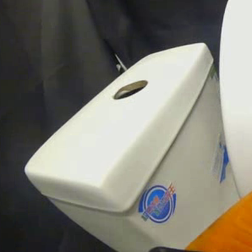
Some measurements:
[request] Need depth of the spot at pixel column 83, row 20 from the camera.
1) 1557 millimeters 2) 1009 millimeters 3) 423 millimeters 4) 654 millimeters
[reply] 2
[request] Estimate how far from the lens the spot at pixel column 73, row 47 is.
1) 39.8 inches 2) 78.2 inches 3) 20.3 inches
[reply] 1
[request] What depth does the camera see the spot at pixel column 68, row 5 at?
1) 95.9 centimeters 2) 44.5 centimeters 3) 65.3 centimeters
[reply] 1
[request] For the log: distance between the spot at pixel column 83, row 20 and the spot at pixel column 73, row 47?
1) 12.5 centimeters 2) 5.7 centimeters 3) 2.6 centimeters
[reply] 1
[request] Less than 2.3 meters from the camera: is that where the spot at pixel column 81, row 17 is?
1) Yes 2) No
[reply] 1
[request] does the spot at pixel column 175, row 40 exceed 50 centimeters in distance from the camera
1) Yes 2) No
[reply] 1
